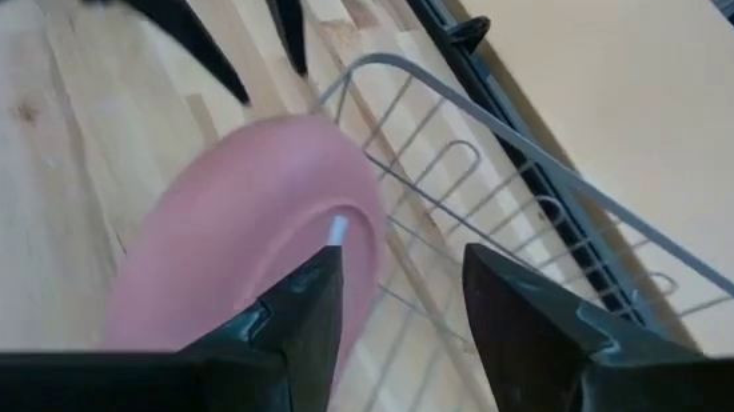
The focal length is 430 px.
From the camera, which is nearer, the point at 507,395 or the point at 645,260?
the point at 507,395

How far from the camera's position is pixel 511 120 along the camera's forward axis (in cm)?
50.0

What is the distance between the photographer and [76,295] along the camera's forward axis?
29.3cm

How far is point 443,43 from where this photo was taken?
510 mm

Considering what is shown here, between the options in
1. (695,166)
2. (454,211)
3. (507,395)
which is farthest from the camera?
(695,166)

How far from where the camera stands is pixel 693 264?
0.323 meters

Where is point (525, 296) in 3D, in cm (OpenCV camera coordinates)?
(2.7, 1.6, 7.6)

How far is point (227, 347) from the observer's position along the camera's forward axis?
2.34 inches

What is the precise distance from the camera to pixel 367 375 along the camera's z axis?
342 mm

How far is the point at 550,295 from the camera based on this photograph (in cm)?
7.7

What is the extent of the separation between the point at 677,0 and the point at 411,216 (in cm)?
85.6

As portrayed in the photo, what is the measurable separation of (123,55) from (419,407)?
396 millimetres

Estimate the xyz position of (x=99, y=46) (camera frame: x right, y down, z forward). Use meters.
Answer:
(-0.239, -0.143, 0.375)

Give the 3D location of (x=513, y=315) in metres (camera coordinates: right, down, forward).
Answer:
(0.026, 0.020, 0.078)

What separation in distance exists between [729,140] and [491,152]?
1.653ft

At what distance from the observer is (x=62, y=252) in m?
0.300

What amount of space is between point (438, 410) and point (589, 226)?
29.2cm

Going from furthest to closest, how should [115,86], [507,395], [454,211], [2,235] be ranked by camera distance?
[454,211] → [115,86] → [2,235] → [507,395]

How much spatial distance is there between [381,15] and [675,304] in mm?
485

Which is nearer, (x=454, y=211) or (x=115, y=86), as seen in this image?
(x=115, y=86)

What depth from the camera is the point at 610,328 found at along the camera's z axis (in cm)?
6.5

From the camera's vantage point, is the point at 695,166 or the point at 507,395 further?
the point at 695,166

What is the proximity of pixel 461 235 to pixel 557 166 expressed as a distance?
0.450 feet
